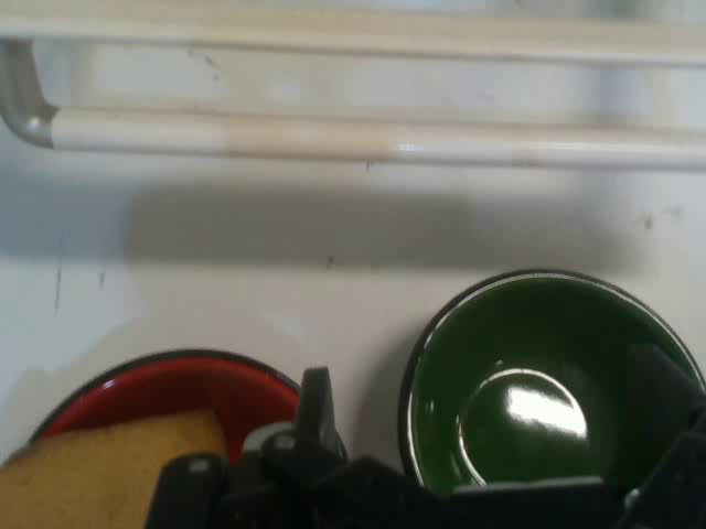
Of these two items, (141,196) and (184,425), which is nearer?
(184,425)

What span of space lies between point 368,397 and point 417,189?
144 millimetres

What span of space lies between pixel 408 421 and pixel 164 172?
0.757ft

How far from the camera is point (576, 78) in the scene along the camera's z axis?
0.482 metres

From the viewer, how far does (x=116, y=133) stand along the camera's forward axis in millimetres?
276

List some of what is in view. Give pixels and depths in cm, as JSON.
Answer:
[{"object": "green bowl", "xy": [541, 376], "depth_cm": 41.1}, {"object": "bread", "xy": [111, 468], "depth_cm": 30.6}, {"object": "door handle", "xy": [364, 137], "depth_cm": 28.3}]

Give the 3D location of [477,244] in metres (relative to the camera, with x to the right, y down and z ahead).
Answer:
(0.082, -0.013, 0.444)

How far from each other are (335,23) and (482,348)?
21.3 cm

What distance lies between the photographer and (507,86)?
475mm

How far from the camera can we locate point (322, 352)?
41.3 cm

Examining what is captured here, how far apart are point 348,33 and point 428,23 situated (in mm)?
35

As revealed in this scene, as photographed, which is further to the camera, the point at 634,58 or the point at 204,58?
the point at 204,58

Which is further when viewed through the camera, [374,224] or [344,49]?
[374,224]

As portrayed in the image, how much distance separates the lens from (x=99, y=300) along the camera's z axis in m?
0.410

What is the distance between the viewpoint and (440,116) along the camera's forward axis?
467mm

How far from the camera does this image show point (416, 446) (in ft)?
1.098

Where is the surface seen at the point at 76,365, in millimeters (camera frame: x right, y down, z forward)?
(-164, 60, 398)

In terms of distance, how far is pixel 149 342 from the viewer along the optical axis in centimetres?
40.5
